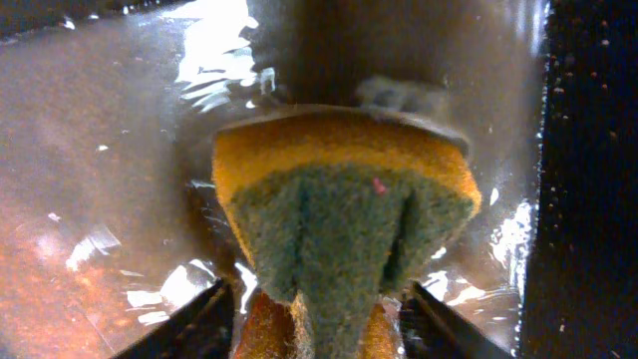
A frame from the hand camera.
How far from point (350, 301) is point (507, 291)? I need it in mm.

64mm

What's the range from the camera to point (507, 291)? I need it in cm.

10cm

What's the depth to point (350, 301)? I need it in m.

0.07m

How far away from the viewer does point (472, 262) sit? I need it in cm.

10cm

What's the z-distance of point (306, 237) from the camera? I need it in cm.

6cm

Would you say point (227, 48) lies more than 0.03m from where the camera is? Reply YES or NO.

YES

